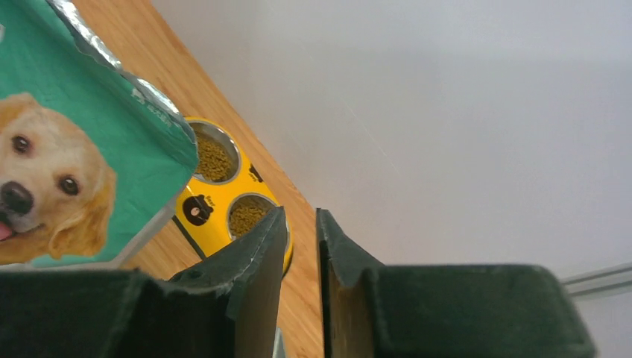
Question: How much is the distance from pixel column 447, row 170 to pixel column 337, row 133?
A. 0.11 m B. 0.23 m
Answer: B. 0.23 m

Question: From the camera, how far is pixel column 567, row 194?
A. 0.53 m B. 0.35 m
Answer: A. 0.53 m

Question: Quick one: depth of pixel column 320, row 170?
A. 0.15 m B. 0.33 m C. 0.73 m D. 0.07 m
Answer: C. 0.73 m

